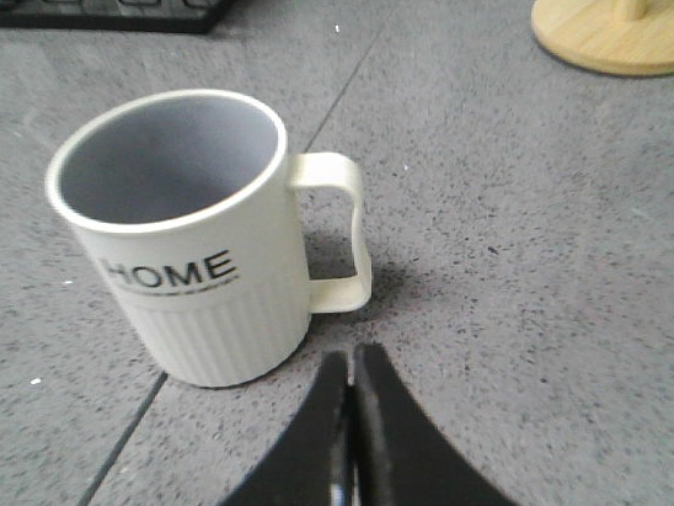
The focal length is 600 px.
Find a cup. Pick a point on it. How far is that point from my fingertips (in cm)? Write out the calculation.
Where the fingertips would meet: pixel (360, 395), depth ~ 11.7 cm
Cup: pixel (175, 186), depth ~ 24.3 cm
Forward = object depth - fingertip depth = 24.3 - 11.7 = 12.6 cm
Right of the fingertips ~ -7.4 cm
Down from the fingertips ~ -5.0 cm
Distance = sqrt(forward**2 + right**2 + down**2) = sqrt(12.6**2 + (-7.4)**2 + (-5.0)**2) = 15.4 cm
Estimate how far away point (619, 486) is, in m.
0.204
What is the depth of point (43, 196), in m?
0.362
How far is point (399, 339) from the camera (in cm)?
25.8
